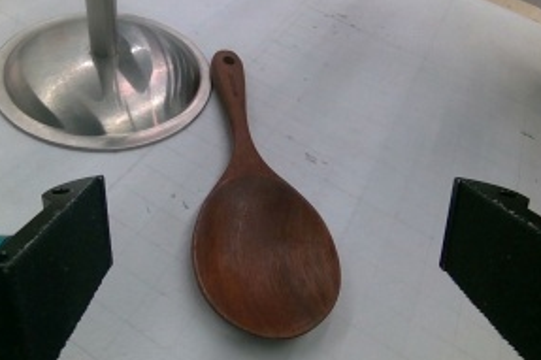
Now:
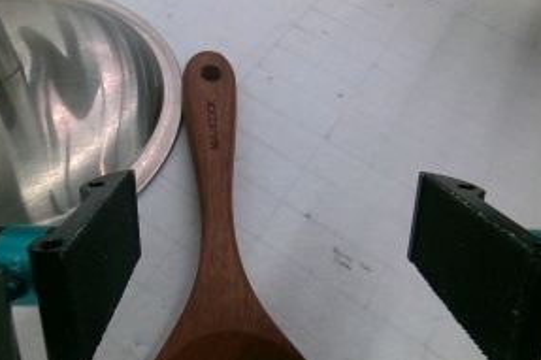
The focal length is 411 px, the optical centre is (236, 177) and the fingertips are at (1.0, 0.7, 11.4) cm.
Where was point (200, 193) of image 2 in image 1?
[229, 117]
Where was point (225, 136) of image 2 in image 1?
[240, 91]
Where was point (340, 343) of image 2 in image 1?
[312, 195]
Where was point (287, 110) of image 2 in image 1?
[274, 85]
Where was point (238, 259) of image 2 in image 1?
[253, 148]
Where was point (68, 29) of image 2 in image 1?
[134, 37]
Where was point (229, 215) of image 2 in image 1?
[246, 128]
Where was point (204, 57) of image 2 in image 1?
[223, 53]
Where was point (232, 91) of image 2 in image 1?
[242, 71]
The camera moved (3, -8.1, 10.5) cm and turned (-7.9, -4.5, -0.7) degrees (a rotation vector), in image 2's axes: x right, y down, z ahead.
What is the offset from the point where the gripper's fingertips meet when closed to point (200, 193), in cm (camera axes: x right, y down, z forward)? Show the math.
In image 1: (229, 117)
Lens distortion: small
Without the rotation = (229, 117) rotated by (7.9, 4.5, 0.7) degrees = (263, 57)
Shift in y = 57 - 193 = -136 px
Pixels from centre = 57 - 177 = -120 px
Depth = (focal length · move down - pixels from centre · move ahead) / shift = (411 · (-8.1) - (-120) · 10.5) / (-136) = (-3329.1 - (-1260)) / (-136) = -2069.1 / (-136) = 15.2 cm
Right of the camera = (x - centre x) · depth / focal length = (200 - 236) · 15.2 / 411 = -1.3 cm
Down from the camera = (y - centre y) · depth / focal length = (193 - 177) · 15.2 / 411 = 0.6 cm
From the fingertips = (right, down, depth) - fingertips = (-1.3, 0.6, 15.2) - (1.0, 0.7, 11.4) = (-2.3, -0.1, 3.8) cm
If I closed now, would that point be between the fingertips? no
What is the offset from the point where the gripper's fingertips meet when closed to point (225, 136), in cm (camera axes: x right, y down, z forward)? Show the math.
In image 1: (240, 91)
Lens distortion: small
Without the rotation = (240, 91) rotated by (7.9, 4.5, 0.7) degrees = (275, 29)
Shift in y = 29 - 136 = -107 px
Pixels from centre = 29 - 177 = -148 px
Depth = (focal length · move down - pixels from centre · move ahead) / shift = (411 · (-8.1) - (-148) · 10.5) / (-107) = (-3329.1 - (-1554)) / (-107) = -1775.1 / (-107) = 16.6 cm
Right of the camera = (x - centre x) · depth / focal length = (225 - 236) · 16.6 / 411 = -0.4 cm
Down from the camera = (y - centre y) · depth / focal length = (136 - 177) · 16.6 / 411 = -1.7 cm
From the fingertips = (right, down, depth) - fingertips = (-0.4, -1.7, 16.6) - (1.0, 0.7, 11.4) = (-1.4, -2.4, 5.2) cm
If I closed now, would that point be between the fingertips? no
